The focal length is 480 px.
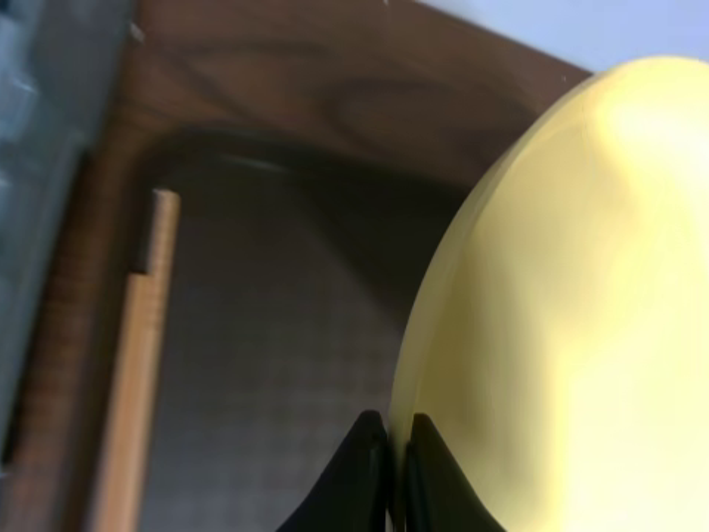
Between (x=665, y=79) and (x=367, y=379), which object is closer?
(x=665, y=79)

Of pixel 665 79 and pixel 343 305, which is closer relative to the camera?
pixel 665 79

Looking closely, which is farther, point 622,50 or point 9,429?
point 622,50

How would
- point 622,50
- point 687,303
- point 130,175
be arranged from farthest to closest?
point 622,50, point 130,175, point 687,303

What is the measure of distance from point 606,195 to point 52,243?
24.5cm

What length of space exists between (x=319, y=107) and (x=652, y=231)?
221 millimetres

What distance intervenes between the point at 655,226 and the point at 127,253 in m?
0.24

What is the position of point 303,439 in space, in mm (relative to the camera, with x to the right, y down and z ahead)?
(-27, 95, 264)

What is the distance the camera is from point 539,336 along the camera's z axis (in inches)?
4.69

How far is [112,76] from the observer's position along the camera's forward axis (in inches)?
10.56

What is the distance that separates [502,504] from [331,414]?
0.545 feet

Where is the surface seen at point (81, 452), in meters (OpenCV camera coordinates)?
(-0.125, 0.087, 0.231)

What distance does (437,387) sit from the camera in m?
0.10

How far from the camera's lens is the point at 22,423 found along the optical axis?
22.7 cm

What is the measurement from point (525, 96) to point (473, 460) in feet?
1.08

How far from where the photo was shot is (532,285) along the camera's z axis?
4.68 inches

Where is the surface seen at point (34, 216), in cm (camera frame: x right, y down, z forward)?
(-13.3, -2.1, 21.1)

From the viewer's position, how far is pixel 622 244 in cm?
13.3

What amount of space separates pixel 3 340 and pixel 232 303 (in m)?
0.10

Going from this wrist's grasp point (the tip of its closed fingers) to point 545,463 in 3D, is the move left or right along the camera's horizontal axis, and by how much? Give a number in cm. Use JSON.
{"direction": "right", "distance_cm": 4.2}

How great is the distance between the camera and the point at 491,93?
0.35m

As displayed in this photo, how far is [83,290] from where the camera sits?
244 mm

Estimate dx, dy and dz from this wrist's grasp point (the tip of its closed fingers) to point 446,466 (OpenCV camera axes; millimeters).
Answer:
(6, -5, -26)

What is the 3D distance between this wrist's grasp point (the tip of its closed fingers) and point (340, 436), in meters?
0.19

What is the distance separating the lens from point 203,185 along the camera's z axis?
273 mm

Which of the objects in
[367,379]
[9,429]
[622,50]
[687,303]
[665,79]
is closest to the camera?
[665,79]

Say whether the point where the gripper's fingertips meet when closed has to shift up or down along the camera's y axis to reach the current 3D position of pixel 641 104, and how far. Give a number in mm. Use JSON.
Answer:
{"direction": "up", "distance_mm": 79}
